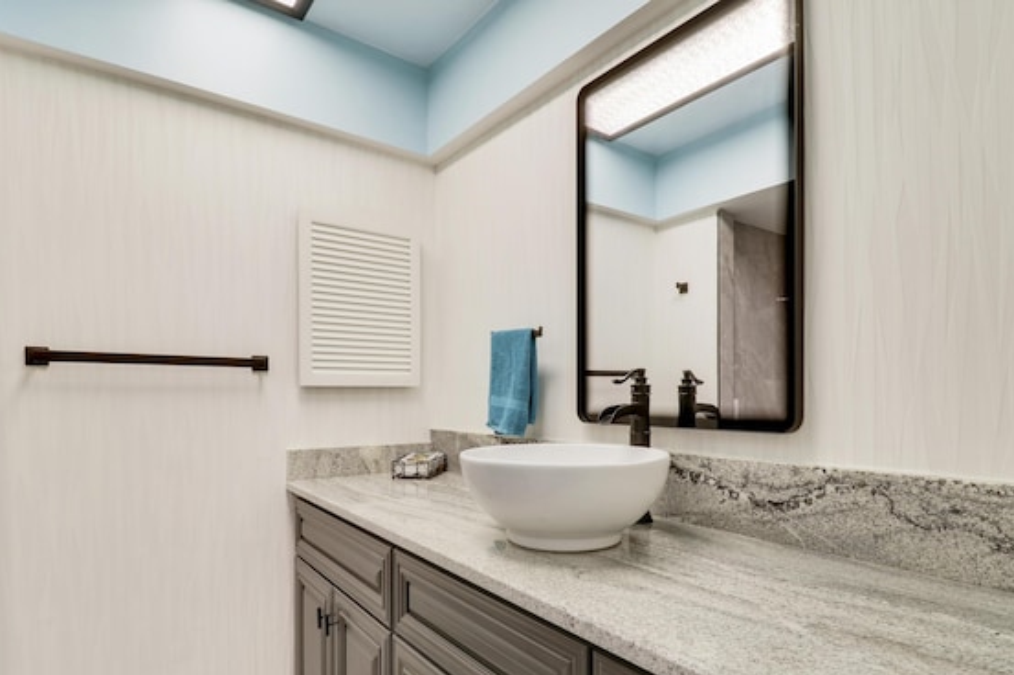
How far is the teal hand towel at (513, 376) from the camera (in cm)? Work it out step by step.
Endpoints: (516, 328), (510, 437)
Real span ≈ 33.3 cm
Apparent span = √((516 - 510)² + (437 - 328)²) = 109 px
Focal length ≈ 540 px
Depth = focal length × real span / apparent span = 540 × 33.3 / 109 = 165.0 cm
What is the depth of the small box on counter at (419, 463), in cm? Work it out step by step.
Endpoints: (391, 466), (447, 463)
Real span ≈ 19.5 cm
Apparent span = √((447 - 391)² + (466 - 463)²) = 56 px
Depth = focal length × real span / apparent span = 540 × 19.5 / 56 = 188.0 cm
